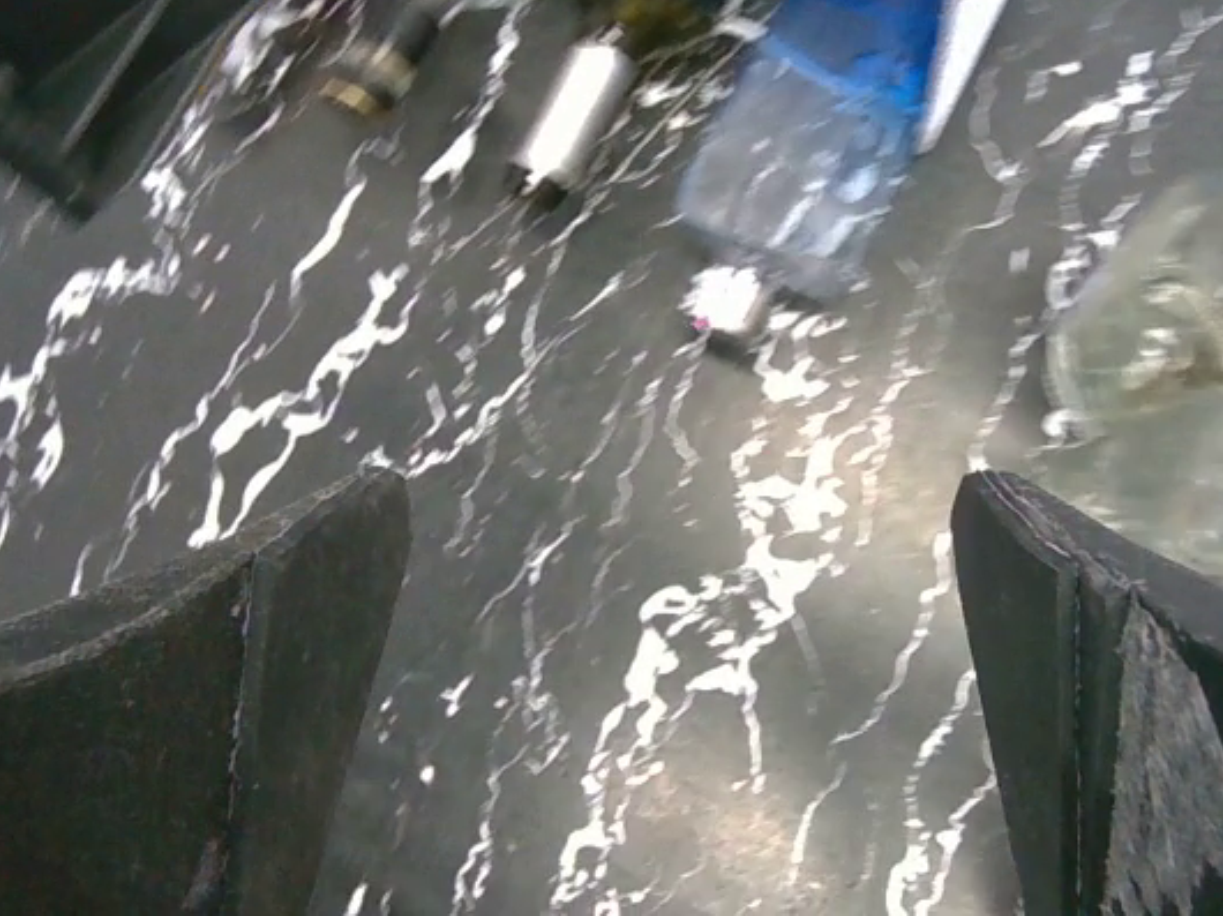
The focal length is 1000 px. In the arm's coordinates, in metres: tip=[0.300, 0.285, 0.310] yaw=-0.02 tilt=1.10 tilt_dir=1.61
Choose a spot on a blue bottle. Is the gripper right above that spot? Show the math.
Blue bottle: at (797, 167)
Where the gripper would land: (781, 563)
Offset right in the image ≈ 0.012 m
Offset up in the image ≈ 0.156 m
Image right, in the arm's axes = (cos(yaw), sin(yaw)) = (cos(-0.02), sin(-0.02)) = (1.000, -0.020)
Image up, in the arm's axes = (-sin(yaw), cos(yaw)) = (0.020, 1.000)
Move = offset right * image right + offset up * image up = 0.012 * (1.000, -0.020) + 0.156 * (0.020, 1.000) = (0.015, 0.156) m
Goal = tip + move = (0.300, 0.285) + (0.015, 0.156) = (0.315, 0.441) m
Length of the move = sqrt(0.015^2 + 0.156^2) = 0.157 m
Lined up (within 0.02 m)? 0.157 >= 0.02, so no
